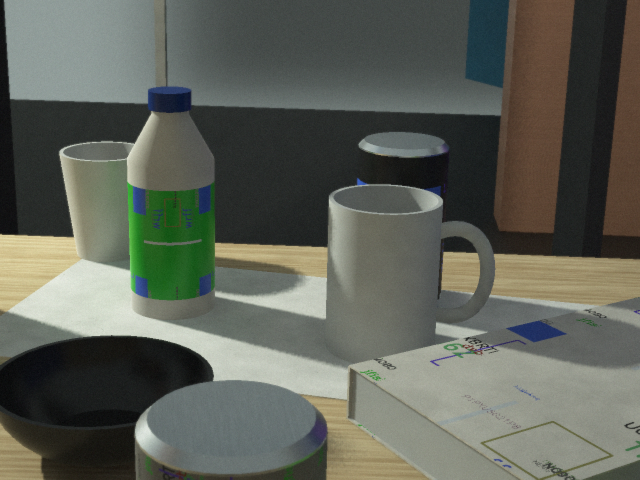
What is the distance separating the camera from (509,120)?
10.941 ft

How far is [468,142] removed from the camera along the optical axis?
15.305 ft

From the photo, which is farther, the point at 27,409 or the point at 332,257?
the point at 332,257

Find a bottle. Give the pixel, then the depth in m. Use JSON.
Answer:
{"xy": [171, 212], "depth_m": 0.766}

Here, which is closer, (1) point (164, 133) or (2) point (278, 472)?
(2) point (278, 472)

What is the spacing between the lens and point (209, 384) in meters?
0.405

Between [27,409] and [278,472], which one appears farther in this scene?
[27,409]

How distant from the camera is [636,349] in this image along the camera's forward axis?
26.39 inches

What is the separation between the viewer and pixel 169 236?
30.35 inches

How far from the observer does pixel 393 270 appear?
2.300 ft

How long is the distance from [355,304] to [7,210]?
1356 mm

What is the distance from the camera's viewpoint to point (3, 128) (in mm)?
1903

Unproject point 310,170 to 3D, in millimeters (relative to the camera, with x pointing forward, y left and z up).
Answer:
(4137, 35, 259)

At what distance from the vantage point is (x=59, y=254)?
0.926m

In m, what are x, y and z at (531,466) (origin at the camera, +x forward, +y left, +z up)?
(0.530, -0.101, -0.108)

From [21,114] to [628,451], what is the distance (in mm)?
4751

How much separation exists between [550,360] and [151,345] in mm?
235

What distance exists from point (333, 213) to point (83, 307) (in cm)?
21.5

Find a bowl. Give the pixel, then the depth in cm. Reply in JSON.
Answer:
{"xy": [91, 394], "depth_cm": 65.0}
